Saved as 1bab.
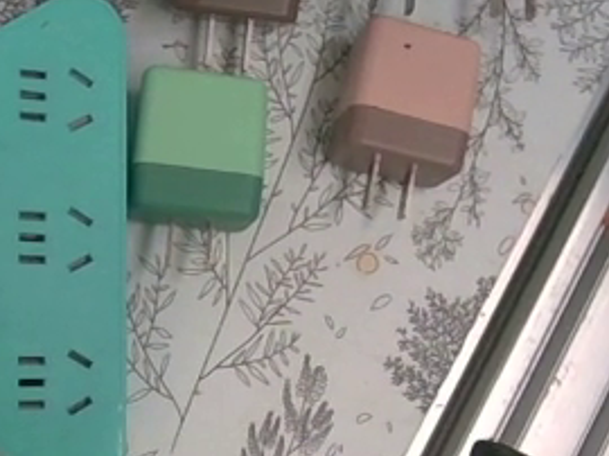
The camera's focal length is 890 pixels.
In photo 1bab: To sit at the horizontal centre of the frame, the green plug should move right.
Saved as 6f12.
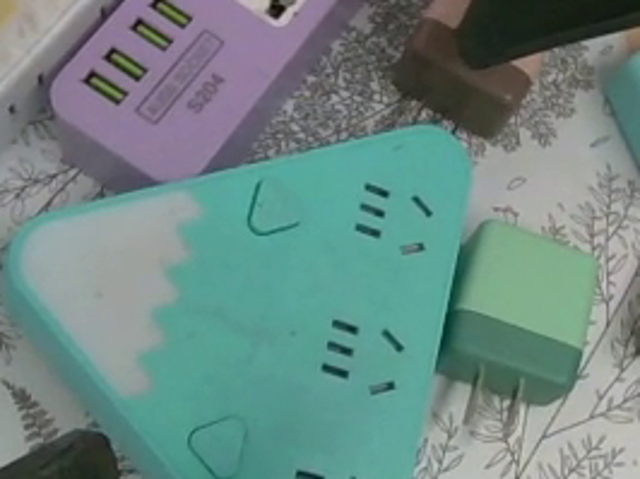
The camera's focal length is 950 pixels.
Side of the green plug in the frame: right.
